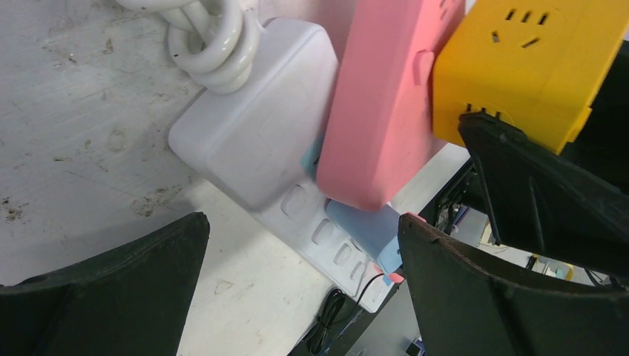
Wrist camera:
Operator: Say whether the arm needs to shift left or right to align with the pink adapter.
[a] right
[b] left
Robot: a
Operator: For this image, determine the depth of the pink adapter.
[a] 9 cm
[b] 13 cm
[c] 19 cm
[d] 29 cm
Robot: b
